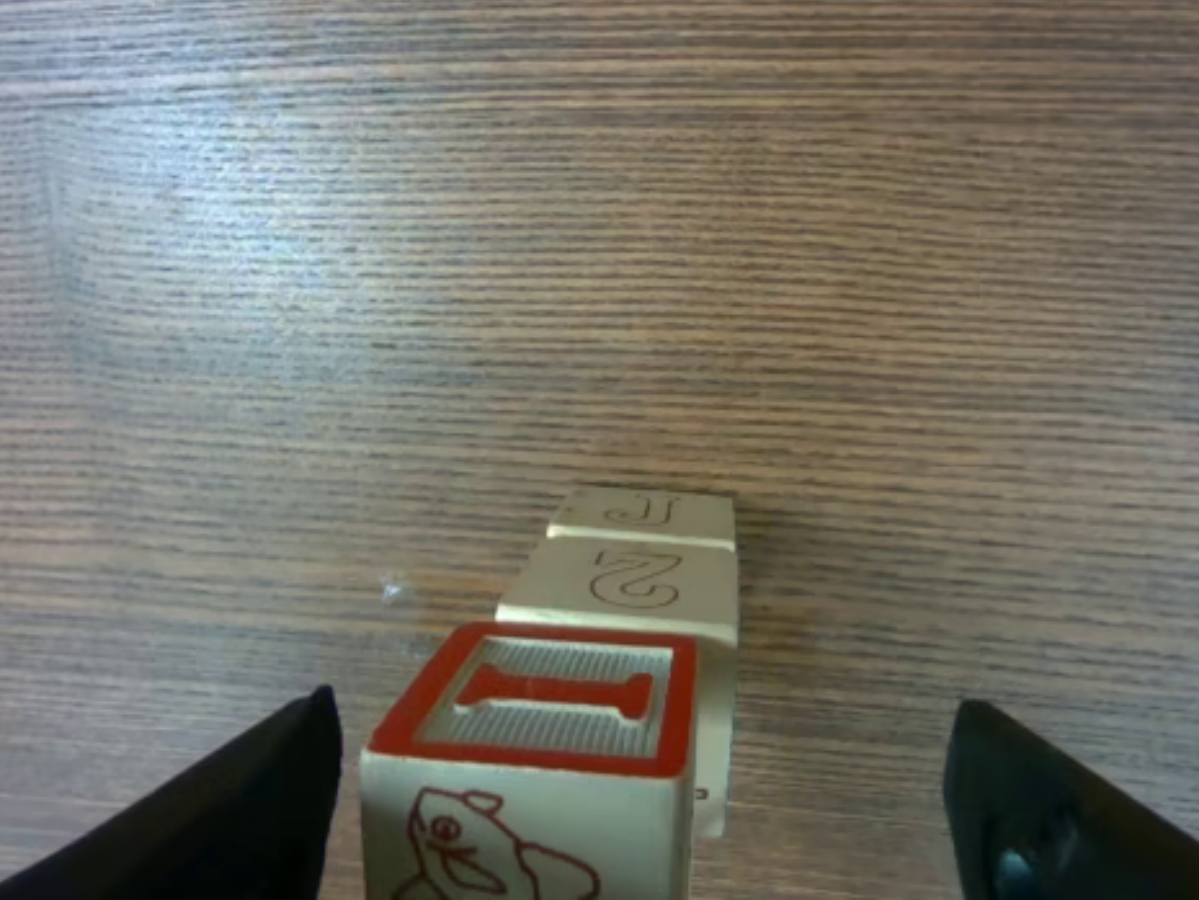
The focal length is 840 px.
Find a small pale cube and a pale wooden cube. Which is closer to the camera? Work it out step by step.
Small pale cube: at (594, 581), depth ≈ 11.3 cm
Pale wooden cube: at (527, 756), depth ≈ 7.5 cm
Compare the depths: 7.5 < 11.3
Answer: pale wooden cube
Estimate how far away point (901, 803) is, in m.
0.168
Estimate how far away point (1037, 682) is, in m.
0.161
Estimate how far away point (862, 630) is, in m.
0.163
